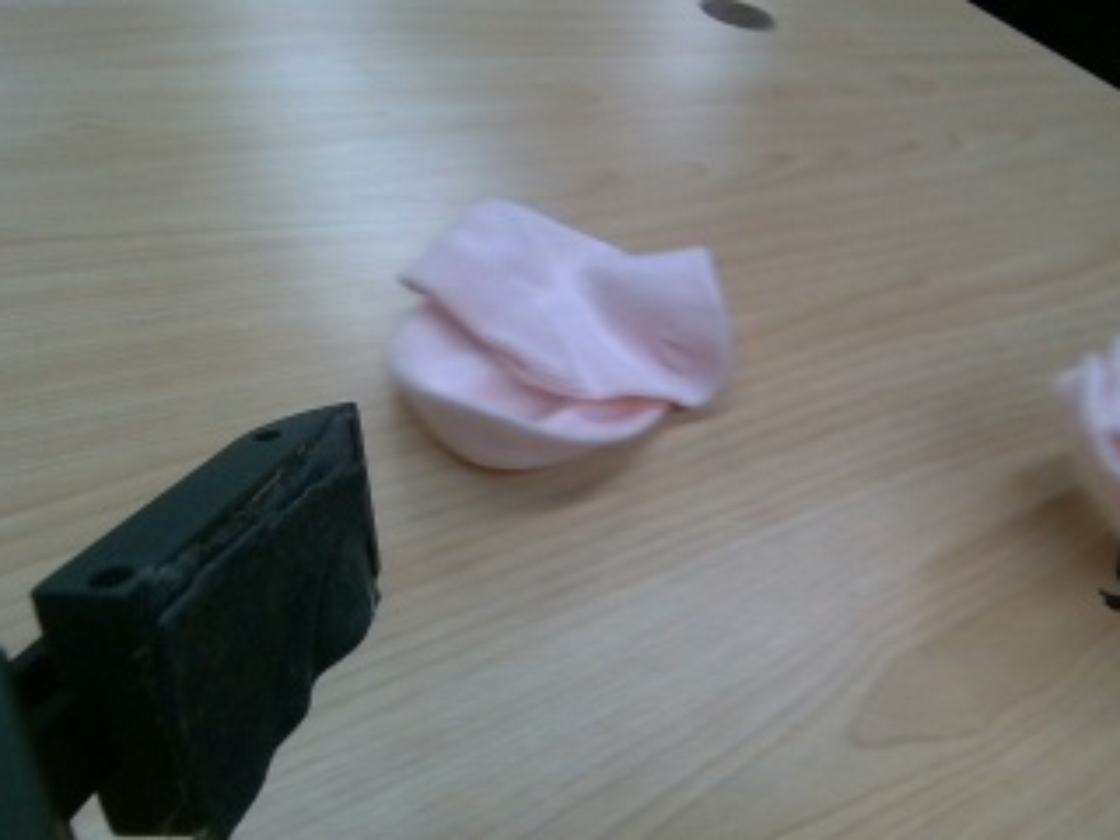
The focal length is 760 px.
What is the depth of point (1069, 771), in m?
0.170
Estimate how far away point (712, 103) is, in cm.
37.4
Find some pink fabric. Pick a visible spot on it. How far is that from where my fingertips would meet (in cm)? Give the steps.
Where the fingertips would meet: at (736, 433), depth ≈ 11.2 cm
Pink fabric: at (561, 341), depth ≈ 21.1 cm
Ahead = object depth − fingertip depth = 21.1 − 11.2 = 9.9 cm
Right of the fingertips ≈ -4.0 cm
Down from the fingertips ≈ -2.4 cm
Distance = √(ahead² + right² + down²) = √(9.9² + (-4.0)² + (-2.4)²) = 10.9 cm
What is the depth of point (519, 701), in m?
0.155
